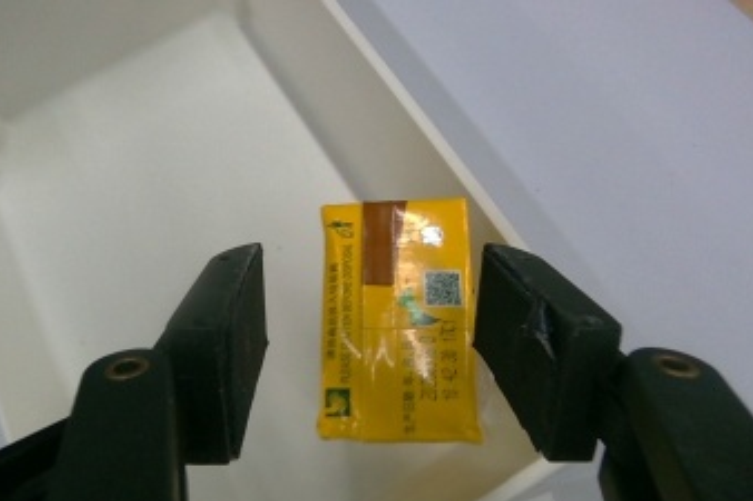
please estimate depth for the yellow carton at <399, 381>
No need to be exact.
That's 0.12 m.
